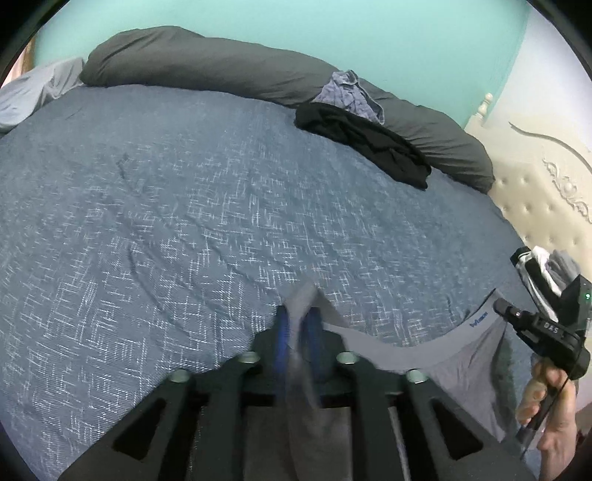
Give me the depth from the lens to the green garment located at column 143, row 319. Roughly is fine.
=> I can't find the green garment in this picture.
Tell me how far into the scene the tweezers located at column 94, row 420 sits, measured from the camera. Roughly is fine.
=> I can't see the tweezers here.
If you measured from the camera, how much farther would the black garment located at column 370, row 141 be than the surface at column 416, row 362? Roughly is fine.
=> Roughly 34 cm.
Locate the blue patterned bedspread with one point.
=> column 185, row 207
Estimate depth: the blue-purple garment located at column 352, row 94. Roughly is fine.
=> 57 cm or so.
